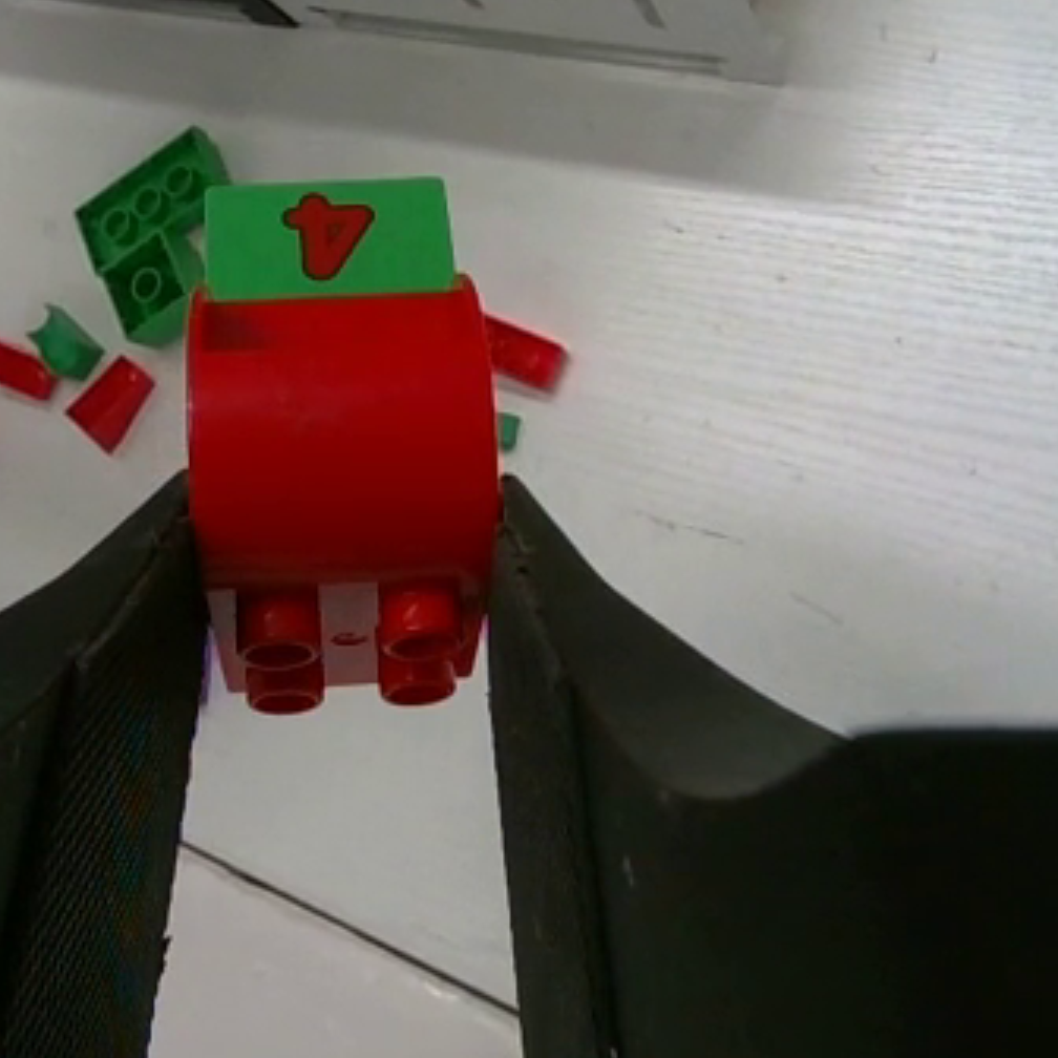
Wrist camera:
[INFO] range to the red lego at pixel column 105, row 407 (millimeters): 468
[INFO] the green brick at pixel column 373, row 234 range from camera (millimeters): 152
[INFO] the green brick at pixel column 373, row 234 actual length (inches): 1.1
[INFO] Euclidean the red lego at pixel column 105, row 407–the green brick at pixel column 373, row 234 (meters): 0.336
